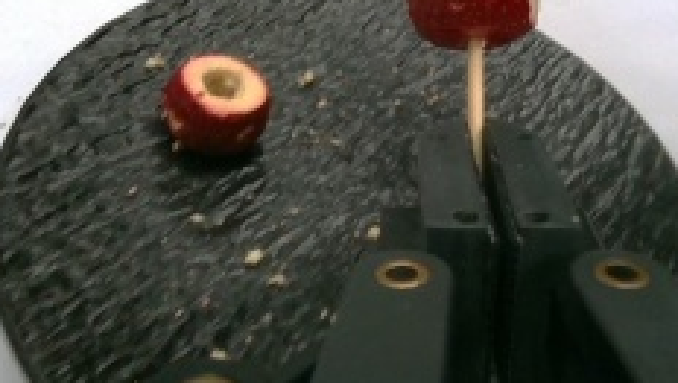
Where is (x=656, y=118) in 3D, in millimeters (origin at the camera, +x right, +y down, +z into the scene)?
(140, -32, 264)

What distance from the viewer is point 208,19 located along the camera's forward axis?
9.09 inches

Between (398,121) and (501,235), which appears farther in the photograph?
(398,121)

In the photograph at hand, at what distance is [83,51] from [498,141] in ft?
0.51

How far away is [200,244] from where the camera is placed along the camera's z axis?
7.08 inches

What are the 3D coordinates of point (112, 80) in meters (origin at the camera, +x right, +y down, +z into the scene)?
(-0.070, -0.035, 0.204)

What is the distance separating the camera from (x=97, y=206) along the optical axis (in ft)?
0.58

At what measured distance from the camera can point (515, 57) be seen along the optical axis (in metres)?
0.25

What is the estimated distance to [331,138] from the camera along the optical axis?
21.5 cm

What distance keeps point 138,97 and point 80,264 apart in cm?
6.2

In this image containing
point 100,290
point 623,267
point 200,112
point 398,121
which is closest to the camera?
point 623,267

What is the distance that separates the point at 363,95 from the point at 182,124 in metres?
0.07

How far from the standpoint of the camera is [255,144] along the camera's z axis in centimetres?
20.7

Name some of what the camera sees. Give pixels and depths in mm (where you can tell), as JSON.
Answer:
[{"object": "black plate", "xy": [80, 270], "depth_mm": 163}, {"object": "thin wooden stick", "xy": [471, 86]}]

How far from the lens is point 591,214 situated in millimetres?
204

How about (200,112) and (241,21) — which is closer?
(200,112)

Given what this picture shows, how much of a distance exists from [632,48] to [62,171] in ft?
0.85

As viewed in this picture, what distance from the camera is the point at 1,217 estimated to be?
0.16 m
